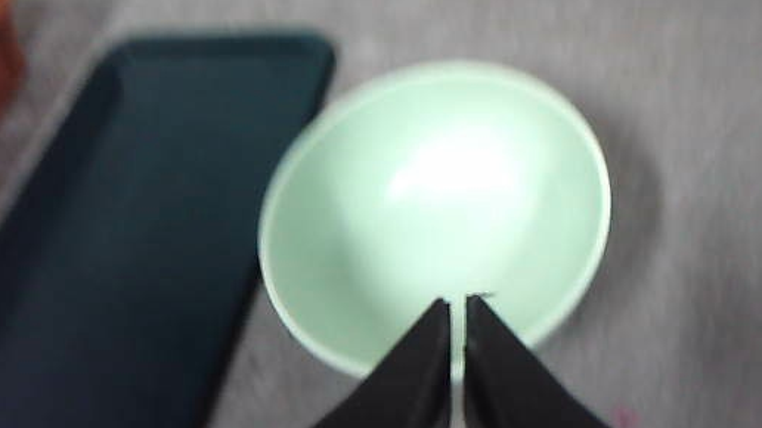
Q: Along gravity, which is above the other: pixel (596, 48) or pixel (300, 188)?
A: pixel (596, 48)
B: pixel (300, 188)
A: B
